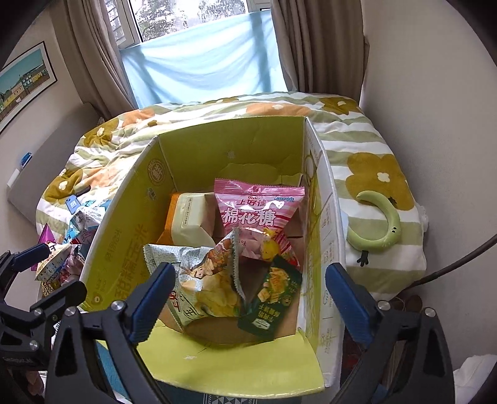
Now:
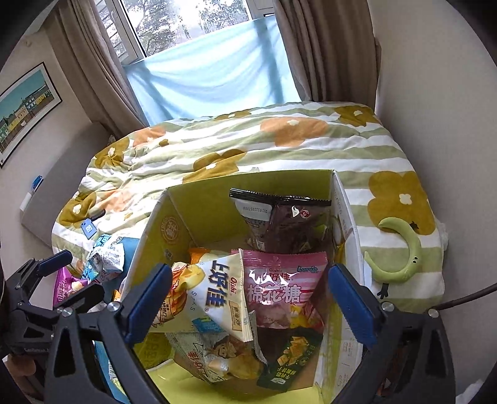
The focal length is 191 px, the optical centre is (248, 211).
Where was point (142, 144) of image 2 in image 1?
[130, 125]
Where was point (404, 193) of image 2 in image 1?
[382, 172]
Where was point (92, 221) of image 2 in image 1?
[76, 197]
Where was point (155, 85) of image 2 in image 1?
[148, 70]
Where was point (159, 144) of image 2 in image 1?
[147, 125]
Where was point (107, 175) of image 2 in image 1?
[94, 153]
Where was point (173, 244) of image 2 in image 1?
[157, 185]
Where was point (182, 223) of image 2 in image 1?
[168, 169]
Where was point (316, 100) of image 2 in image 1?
[303, 91]
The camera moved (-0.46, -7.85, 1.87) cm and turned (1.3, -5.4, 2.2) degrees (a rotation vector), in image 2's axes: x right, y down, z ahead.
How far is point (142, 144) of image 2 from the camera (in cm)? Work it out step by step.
Match in image 1: (130, 125)
Lens distortion: too large to triangulate
Depth ≈ 103.3 cm
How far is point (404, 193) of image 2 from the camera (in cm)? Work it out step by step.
Match in image 1: (382, 172)
Lens distortion: too large to triangulate
Depth ≈ 43.8 cm
